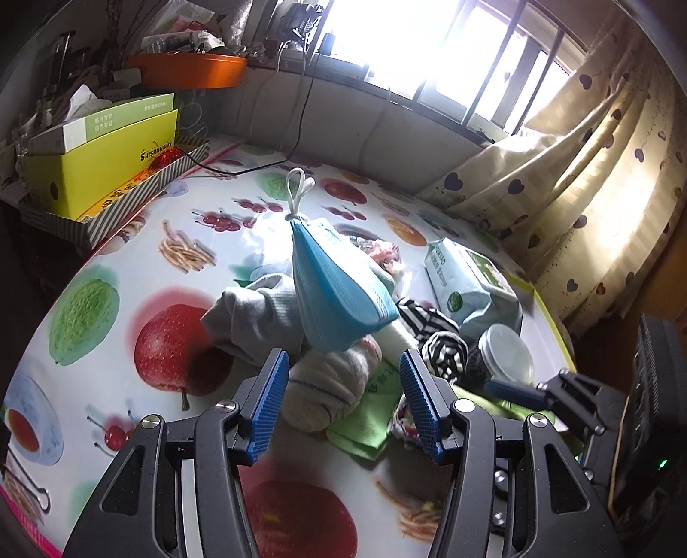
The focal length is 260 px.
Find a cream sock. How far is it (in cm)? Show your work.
Position in the image: (325, 386)
Edges: (304, 354), (356, 406)
Span in the image = √((356 − 304)² + (406 − 354)²) = 74 px
True span ≈ 4.7 cm
Depth = focal length × true span ÷ span in the image = 260 × 4.7 ÷ 74 = 16.5 cm
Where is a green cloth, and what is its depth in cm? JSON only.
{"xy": [359, 432], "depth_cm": 16.9}
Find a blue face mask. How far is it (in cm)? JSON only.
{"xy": [344, 303], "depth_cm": 14.5}
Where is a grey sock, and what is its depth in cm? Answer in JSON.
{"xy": [256, 318], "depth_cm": 16.9}
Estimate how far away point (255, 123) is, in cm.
53.7
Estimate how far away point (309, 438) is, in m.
0.163
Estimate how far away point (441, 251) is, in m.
0.334
